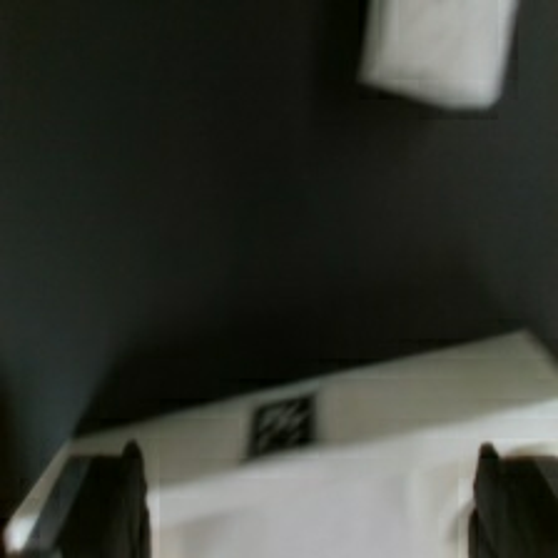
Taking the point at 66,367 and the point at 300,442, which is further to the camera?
the point at 66,367

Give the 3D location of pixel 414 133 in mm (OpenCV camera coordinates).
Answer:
(44, -26, 130)

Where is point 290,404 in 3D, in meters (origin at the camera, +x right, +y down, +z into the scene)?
(0.002, 0.024, 0.131)

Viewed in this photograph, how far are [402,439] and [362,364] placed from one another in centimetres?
3.1

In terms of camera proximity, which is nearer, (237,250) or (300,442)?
(300,442)

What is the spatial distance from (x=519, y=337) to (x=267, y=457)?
0.297ft

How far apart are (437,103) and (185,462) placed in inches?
4.05

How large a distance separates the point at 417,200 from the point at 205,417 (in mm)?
84

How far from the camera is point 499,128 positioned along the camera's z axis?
129 millimetres

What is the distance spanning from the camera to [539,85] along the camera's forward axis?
0.418 ft

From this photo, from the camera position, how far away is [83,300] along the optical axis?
0.462 feet

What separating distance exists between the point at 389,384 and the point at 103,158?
0.11 m

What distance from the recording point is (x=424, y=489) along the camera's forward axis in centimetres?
14.4

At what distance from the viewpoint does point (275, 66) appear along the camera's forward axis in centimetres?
12.9

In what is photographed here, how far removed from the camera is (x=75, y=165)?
0.443ft

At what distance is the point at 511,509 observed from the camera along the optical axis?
0.234 feet

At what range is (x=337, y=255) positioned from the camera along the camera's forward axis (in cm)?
13.6

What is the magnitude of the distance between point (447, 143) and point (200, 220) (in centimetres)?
8.4

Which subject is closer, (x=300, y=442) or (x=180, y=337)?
(x=300, y=442)

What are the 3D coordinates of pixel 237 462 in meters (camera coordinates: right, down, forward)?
(-0.013, 0.031, 0.115)

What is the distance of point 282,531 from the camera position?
14.8cm
